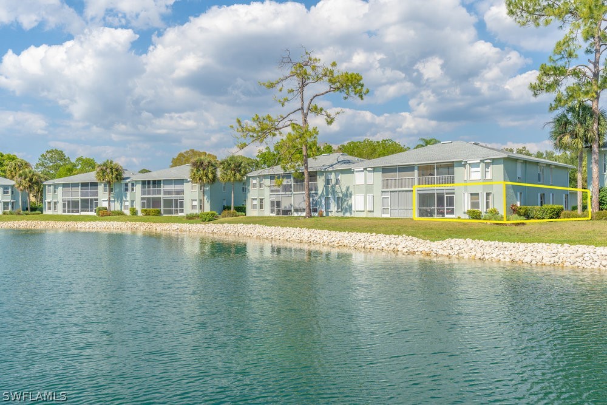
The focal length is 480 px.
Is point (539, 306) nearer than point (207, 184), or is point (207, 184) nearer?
point (539, 306)

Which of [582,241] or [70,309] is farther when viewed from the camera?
[582,241]

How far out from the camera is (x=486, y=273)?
23047 mm

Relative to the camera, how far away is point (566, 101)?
38344 mm

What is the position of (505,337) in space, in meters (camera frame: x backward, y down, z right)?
(-13.09, 3.65, 5.47)

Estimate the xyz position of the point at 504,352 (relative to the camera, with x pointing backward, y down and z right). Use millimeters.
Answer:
(-11922, 3700, 4966)

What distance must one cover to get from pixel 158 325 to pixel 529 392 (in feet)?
32.8

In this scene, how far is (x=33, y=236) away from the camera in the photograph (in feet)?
162

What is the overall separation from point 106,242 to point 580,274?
1415 inches

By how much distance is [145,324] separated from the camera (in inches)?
570

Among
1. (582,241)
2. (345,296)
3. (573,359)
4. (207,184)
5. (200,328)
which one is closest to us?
(573,359)

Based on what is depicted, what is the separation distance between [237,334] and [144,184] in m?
66.0

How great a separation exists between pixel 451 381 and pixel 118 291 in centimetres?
1418

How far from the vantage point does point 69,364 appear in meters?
11.2

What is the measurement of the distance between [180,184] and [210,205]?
622 centimetres

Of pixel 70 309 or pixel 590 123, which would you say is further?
pixel 590 123

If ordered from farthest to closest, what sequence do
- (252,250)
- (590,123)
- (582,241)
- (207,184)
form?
(207,184) → (590,123) → (252,250) → (582,241)

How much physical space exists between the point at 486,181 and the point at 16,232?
173 ft

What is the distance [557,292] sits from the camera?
18297mm

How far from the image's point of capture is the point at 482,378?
34.0ft

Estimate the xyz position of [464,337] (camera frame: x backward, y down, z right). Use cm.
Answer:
(-1312, 366, 436)

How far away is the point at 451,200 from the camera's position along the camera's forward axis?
45.9m

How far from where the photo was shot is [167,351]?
1203cm
